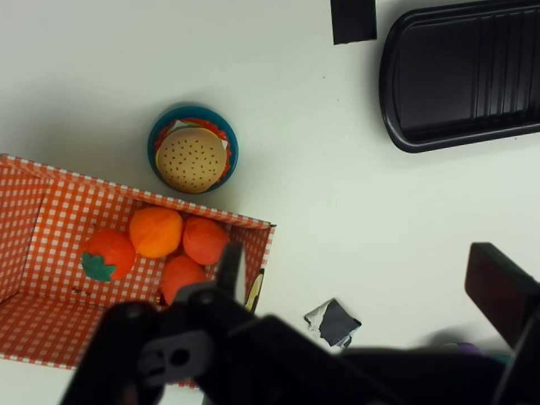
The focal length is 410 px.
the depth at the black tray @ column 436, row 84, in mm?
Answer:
486 mm
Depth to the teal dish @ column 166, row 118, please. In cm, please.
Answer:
45.1 cm
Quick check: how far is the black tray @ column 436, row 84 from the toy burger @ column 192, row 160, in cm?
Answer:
30.1 cm
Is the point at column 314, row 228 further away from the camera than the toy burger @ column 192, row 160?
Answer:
yep
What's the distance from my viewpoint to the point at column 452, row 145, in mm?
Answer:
496 mm
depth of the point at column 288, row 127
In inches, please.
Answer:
19.0 in
